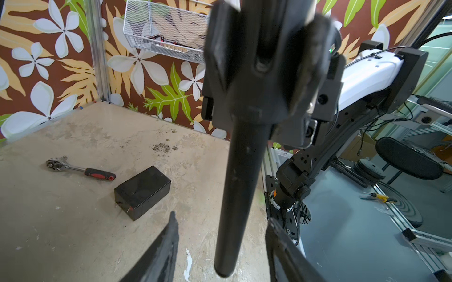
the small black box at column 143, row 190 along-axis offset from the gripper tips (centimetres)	20.8
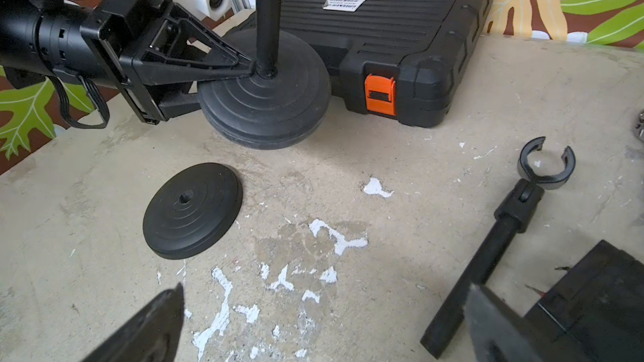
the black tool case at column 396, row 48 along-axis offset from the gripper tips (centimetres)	28.8
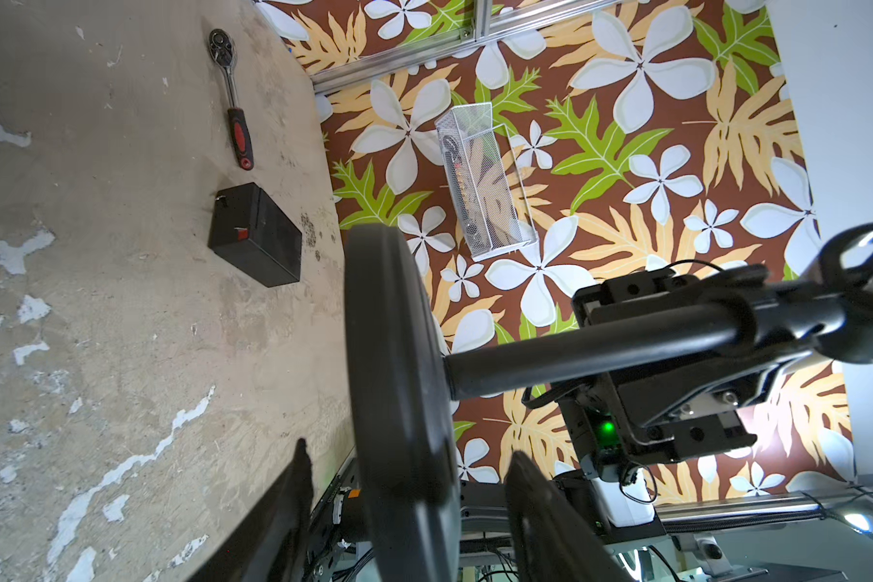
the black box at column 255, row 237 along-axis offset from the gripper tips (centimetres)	25.5
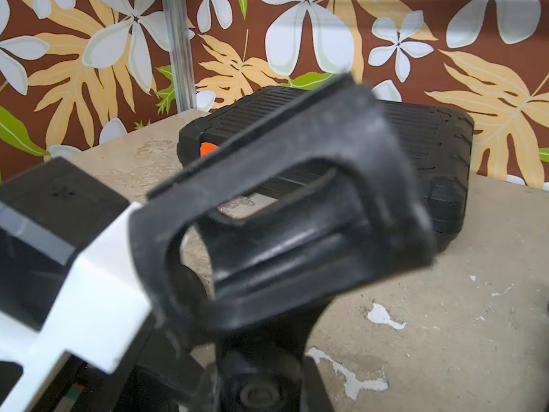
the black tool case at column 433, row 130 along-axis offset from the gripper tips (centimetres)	35.0
